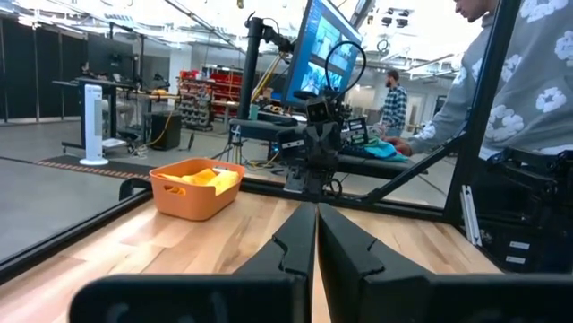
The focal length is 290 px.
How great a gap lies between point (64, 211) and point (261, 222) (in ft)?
6.789

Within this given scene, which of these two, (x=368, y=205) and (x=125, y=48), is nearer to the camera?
(x=368, y=205)

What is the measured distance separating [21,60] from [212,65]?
228.8cm

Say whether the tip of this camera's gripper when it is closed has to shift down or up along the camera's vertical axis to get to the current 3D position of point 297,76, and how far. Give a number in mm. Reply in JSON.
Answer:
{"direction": "up", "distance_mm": 337}

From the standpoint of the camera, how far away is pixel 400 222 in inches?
22.07

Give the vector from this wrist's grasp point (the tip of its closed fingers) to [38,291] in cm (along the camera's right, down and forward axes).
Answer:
(-26.6, 11.0, 18.3)

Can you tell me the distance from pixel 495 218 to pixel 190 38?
460.8 centimetres

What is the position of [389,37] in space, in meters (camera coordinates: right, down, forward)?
(1.374, -1.728, 3.923)

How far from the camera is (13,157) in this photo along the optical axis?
264.9 cm

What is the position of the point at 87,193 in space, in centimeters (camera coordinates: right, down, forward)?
(-154.1, 22.1, 219.5)

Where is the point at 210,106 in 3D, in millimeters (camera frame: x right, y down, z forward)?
(-1140, -846, 4229)

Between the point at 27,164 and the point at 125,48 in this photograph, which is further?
the point at 125,48

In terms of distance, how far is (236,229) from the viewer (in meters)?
0.448

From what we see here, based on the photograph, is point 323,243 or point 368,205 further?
point 368,205

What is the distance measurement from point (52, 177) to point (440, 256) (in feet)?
9.620

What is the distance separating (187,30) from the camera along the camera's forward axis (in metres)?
4.280

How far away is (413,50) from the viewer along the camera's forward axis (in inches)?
155.94

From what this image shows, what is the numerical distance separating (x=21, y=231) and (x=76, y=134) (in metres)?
2.378

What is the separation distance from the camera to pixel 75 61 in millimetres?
3969

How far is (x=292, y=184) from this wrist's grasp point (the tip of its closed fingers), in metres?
0.552

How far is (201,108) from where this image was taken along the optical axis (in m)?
4.186

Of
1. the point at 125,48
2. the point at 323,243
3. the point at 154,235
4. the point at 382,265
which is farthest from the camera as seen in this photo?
the point at 125,48

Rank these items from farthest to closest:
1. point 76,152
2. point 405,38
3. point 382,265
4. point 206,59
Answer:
point 206,59 > point 405,38 > point 76,152 > point 382,265

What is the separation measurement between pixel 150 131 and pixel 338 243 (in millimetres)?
3885

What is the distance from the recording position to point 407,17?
382.8cm

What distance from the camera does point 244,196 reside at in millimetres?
567

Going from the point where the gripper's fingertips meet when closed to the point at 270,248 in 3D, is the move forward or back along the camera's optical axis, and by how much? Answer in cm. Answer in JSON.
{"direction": "back", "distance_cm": 3.9}
